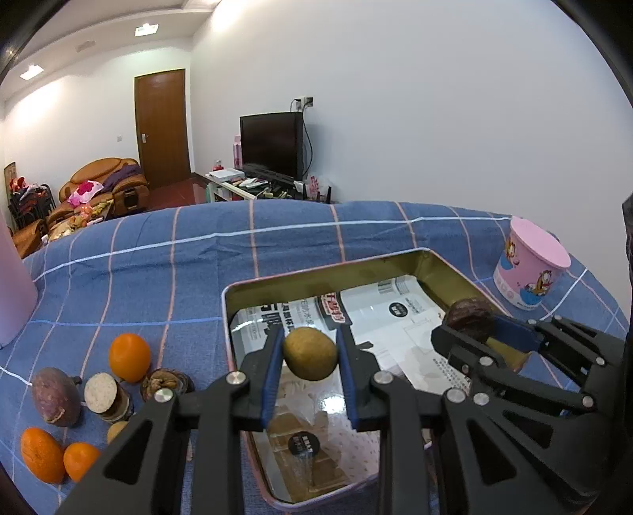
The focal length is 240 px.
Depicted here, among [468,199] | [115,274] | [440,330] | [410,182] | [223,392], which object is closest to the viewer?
[223,392]

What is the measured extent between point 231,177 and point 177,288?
1.85 metres

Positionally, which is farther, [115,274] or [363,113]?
[363,113]

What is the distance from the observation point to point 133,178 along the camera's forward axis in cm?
231.5

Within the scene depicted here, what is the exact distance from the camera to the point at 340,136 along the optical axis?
1231mm

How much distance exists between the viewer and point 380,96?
0.94 meters

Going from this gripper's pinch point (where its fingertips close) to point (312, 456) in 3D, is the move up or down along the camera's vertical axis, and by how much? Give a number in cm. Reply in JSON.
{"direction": "down", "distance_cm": 7.5}

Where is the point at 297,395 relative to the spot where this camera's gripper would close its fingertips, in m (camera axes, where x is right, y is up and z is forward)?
(-0.008, -0.050, 0.019)

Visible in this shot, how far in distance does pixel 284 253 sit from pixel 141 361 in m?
0.17

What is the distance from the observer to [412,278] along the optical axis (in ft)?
0.81

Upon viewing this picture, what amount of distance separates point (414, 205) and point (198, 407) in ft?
1.02

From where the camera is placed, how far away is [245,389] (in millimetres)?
72

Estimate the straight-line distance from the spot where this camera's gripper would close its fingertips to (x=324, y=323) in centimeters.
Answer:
7.3

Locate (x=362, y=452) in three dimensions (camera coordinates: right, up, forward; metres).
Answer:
(0.032, -0.110, 0.115)

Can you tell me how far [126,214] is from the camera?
2296 millimetres

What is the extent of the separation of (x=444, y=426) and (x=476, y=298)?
0.10 meters

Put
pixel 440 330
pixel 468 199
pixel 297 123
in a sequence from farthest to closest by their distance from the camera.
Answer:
pixel 297 123
pixel 468 199
pixel 440 330

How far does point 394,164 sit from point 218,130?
7.650ft

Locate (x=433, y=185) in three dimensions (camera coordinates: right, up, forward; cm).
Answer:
(55.5, 38.7, 94.3)

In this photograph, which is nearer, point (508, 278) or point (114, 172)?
point (508, 278)

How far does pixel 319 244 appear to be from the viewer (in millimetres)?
249

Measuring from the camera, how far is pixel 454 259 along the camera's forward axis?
267 millimetres

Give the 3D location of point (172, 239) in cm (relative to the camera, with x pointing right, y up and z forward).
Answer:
(-14.8, 3.4, 23.0)

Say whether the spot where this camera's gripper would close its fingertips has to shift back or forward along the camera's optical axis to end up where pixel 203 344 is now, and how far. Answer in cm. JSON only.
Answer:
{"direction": "forward", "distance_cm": 5.0}

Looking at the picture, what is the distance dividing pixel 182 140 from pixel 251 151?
8.543ft

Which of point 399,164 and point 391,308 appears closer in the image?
point 391,308

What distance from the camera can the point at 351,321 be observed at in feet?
0.67
